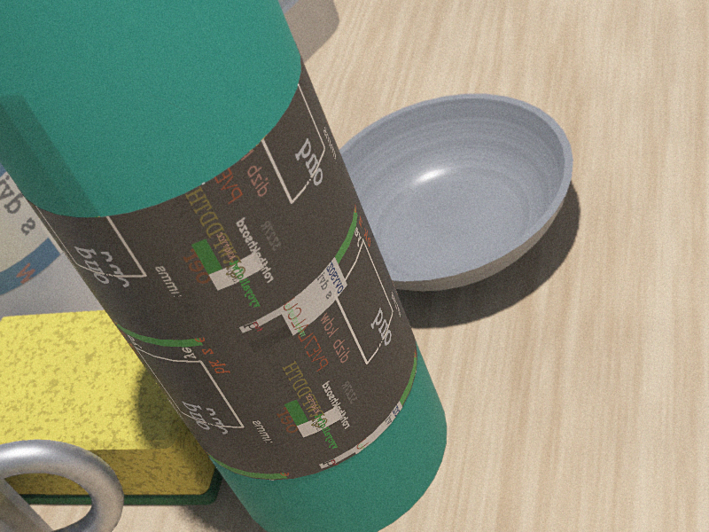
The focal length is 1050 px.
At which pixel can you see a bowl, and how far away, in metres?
(458, 186), 0.425 metres

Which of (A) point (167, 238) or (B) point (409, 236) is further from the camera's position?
(B) point (409, 236)

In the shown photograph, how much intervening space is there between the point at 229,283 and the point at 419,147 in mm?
199

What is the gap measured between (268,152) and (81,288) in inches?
8.36

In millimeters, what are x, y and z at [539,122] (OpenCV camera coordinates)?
(71, -55, 402)

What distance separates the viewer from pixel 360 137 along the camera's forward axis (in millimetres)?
426

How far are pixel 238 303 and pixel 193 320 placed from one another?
0.012m

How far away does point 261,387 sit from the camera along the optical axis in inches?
10.85

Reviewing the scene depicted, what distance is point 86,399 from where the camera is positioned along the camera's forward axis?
357 mm

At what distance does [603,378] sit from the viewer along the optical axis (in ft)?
1.135

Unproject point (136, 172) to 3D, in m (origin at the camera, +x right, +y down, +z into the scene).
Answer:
(-0.046, -0.020, 0.223)

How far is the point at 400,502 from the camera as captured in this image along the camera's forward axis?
32.9cm

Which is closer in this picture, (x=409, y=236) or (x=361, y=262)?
(x=361, y=262)

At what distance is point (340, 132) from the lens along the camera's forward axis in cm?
48.0

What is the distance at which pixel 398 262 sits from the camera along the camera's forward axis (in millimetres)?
405

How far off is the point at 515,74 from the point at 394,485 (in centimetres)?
22.1

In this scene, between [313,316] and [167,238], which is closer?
[167,238]

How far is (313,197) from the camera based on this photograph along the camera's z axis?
0.834ft
